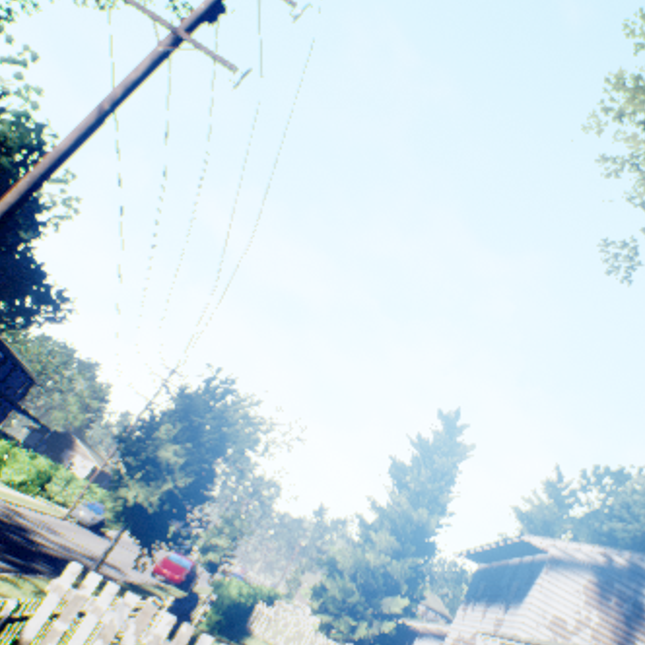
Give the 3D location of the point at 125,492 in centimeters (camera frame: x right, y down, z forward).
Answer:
(-509, 465, 1775)

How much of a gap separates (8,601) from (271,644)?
28.1m

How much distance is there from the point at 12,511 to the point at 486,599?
72.8ft

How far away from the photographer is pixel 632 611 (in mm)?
19840

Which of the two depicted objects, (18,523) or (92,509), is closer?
(18,523)

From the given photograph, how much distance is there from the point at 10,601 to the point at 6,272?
8719cm

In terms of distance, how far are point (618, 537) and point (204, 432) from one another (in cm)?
2779

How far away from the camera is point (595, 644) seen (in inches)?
765

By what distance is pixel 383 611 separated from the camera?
46.8 metres

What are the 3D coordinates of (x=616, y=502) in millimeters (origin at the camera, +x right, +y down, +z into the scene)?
(19096, 11617, 36784)

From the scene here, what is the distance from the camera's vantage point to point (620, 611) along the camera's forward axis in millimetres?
19845

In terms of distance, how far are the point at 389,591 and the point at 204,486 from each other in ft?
112

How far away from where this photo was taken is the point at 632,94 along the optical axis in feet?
68.7

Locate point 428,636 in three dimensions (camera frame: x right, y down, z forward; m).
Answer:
(7.37, 21.32, 40.30)

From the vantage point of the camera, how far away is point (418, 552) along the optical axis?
49217 millimetres

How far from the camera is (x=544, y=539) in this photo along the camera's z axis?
798 inches

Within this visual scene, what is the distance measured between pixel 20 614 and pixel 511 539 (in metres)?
17.3

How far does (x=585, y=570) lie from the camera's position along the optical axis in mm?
20401

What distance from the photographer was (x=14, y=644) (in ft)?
28.5
